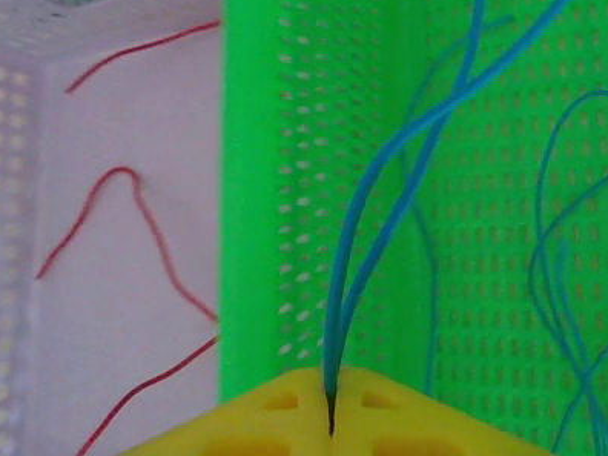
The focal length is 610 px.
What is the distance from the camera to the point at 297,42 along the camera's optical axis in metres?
0.232

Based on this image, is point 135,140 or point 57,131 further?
point 57,131

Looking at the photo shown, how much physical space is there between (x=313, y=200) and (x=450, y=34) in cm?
10.7

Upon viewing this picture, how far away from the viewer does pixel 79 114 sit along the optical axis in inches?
15.73

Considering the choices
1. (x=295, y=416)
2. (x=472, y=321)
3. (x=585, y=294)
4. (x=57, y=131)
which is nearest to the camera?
(x=295, y=416)

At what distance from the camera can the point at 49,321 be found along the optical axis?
1.321 feet

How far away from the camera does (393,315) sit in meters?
0.271

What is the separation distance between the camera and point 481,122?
10.38 inches

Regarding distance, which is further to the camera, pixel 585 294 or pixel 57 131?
pixel 57 131

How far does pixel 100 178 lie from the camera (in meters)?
0.385

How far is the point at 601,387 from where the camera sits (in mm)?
237

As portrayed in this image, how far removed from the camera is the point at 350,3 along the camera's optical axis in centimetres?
25.9

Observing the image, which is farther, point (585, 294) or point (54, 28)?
point (54, 28)

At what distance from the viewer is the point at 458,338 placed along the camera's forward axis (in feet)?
0.869

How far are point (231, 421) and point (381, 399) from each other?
20 millimetres

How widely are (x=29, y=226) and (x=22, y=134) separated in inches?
2.41

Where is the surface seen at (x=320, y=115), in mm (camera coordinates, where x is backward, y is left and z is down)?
(-243, -7, -46)

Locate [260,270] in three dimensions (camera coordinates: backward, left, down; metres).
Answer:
(-0.215, 0.015, 0.015)

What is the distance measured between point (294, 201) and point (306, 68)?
0.054 m

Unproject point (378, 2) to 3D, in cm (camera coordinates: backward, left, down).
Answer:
(-27.3, -3.5, -10.6)

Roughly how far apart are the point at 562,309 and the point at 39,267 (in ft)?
1.063

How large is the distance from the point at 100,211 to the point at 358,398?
0.333 meters

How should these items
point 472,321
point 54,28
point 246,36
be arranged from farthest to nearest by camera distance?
point 54,28 → point 472,321 → point 246,36
